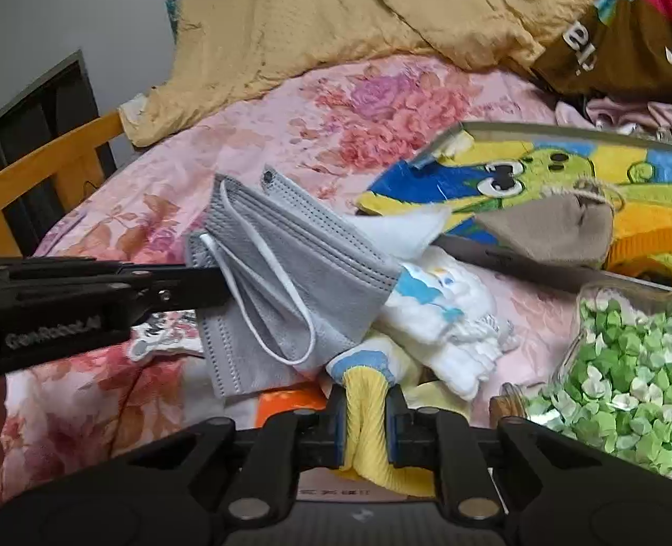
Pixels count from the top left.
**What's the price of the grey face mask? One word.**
Unknown

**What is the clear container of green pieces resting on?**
It is resting on the pink floral fabric.

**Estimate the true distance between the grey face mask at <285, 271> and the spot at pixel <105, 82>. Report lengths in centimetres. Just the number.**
168.1

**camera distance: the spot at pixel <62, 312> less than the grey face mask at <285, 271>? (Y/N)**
Y.

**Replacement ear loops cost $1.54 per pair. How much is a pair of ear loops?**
$1.54 per pair

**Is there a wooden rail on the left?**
Yes, a wooden rail is visible on the left.

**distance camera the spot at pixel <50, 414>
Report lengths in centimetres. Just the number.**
21.2

